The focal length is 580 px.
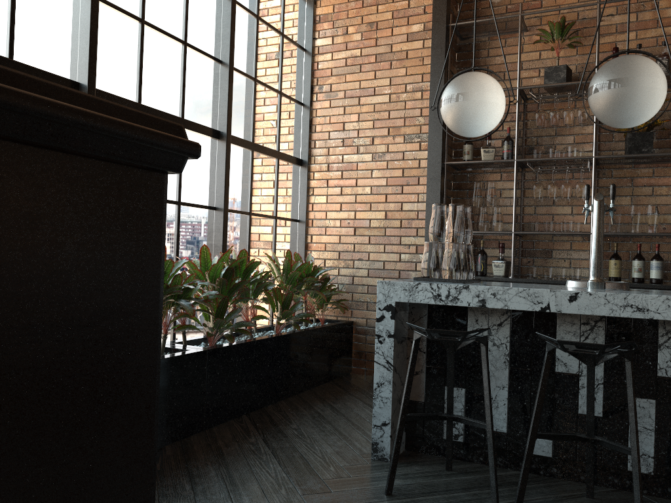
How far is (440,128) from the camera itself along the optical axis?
4.79 m

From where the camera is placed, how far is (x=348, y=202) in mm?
5156

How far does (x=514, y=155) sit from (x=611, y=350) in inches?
120

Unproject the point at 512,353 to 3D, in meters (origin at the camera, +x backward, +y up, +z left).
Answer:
(-2.83, -0.50, -0.86)

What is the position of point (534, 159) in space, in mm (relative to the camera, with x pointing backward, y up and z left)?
(-4502, 713, -1541)

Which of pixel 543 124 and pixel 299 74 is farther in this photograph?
pixel 299 74

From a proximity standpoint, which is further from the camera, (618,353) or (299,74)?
(299,74)

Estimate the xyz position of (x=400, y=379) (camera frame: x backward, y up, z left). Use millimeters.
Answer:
(-2988, -659, -335)

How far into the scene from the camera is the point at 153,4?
3.64m

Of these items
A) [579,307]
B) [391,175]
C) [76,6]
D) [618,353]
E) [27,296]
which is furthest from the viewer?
[391,175]

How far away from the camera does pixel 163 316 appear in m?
3.20

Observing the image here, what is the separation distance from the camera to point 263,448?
119 inches

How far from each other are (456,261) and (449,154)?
225cm

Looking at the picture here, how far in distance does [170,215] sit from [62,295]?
3.38 m

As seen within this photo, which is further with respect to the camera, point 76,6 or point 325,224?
point 325,224

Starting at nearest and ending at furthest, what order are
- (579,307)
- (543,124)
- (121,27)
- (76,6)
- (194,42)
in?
(579,307), (76,6), (121,27), (194,42), (543,124)

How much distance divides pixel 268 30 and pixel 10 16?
7.81ft

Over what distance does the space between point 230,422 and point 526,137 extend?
131 inches

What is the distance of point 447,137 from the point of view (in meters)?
4.82

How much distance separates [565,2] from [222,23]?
2801 mm

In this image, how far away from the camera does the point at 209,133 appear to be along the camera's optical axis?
13.6ft

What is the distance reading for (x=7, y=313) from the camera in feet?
1.67

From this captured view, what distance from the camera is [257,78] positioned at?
469 cm
